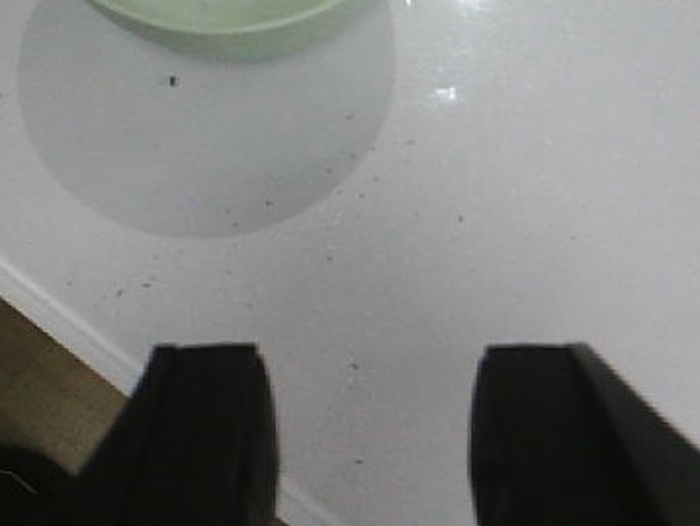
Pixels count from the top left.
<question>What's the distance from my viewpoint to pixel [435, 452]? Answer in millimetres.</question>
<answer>310mm</answer>
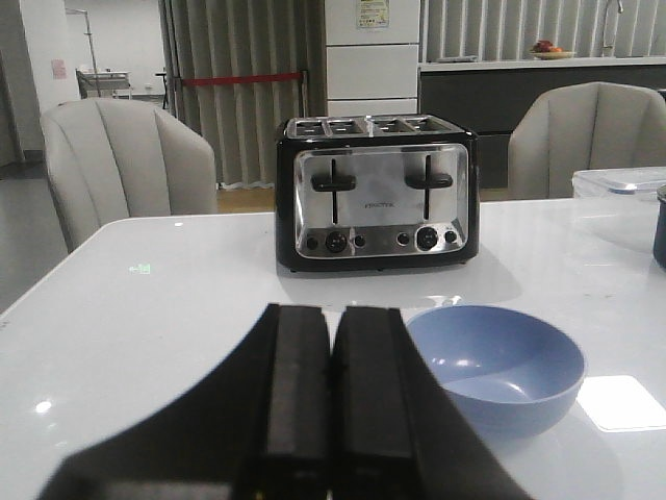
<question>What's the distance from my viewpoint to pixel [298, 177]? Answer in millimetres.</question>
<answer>615mm</answer>
